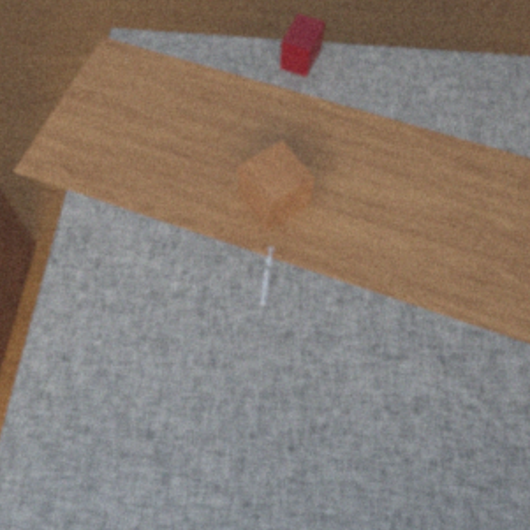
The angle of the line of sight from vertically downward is 26°.
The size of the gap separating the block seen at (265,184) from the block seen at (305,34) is 5 inches.
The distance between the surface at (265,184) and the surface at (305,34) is 8 inches.
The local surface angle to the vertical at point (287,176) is 90°.
